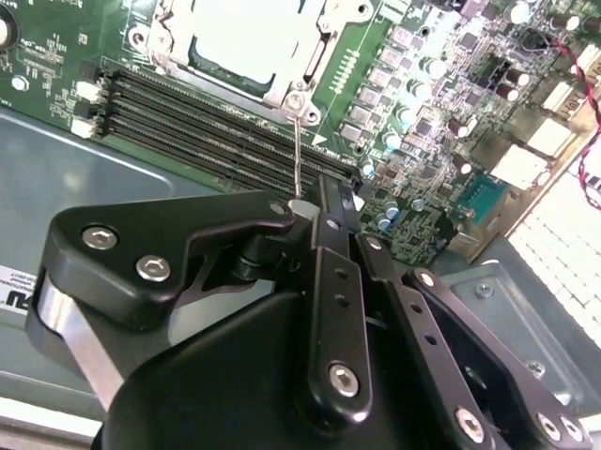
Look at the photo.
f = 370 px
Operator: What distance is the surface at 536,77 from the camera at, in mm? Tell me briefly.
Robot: In this image, the depth of the surface at 536,77 is roughly 187 mm.
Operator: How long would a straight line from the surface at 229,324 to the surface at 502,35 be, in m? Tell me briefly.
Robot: The real-world distance between the surface at 229,324 and the surface at 502,35 is approximately 0.190 m.
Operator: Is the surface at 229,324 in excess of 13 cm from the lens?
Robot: no
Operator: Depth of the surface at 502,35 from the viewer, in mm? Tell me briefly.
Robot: The surface at 502,35 appears at a camera distance of 179 mm.
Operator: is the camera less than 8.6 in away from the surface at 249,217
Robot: yes
